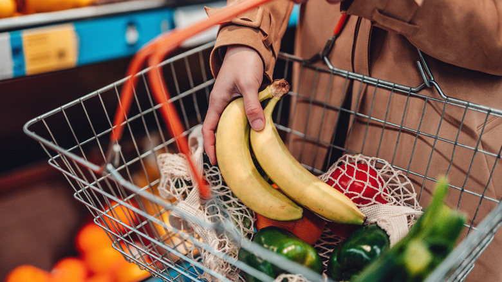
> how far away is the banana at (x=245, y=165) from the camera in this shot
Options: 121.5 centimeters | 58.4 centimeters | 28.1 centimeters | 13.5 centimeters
58.4 centimeters
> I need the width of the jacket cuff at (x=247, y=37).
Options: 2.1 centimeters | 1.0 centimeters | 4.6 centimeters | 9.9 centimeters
9.9 centimeters
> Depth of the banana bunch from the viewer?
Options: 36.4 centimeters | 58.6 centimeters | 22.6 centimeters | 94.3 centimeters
58.6 centimeters
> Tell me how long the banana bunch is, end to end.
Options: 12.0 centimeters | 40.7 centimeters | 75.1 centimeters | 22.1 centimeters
22.1 centimeters
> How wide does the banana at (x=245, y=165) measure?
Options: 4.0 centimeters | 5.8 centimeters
4.0 centimeters
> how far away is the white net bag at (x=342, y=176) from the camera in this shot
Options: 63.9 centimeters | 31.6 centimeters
63.9 centimeters
